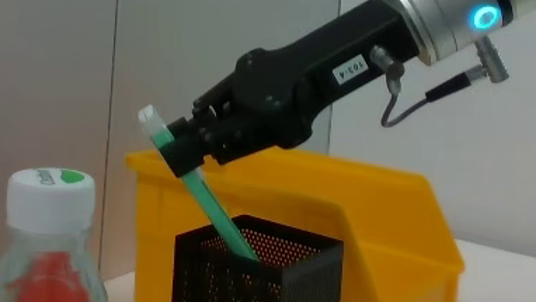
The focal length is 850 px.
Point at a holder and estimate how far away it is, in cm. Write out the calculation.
Location: (253, 295)
Edges: (173, 290), (340, 290)
Apparent size = 340 - 173 = 167 px
Real size ~ 9.6 cm
Depth = focal length * real size / apparent size = 850 * 9.6 / 167 = 48.9 cm
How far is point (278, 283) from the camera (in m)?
0.45
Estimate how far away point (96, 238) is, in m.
0.71
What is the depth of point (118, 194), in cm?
72.2
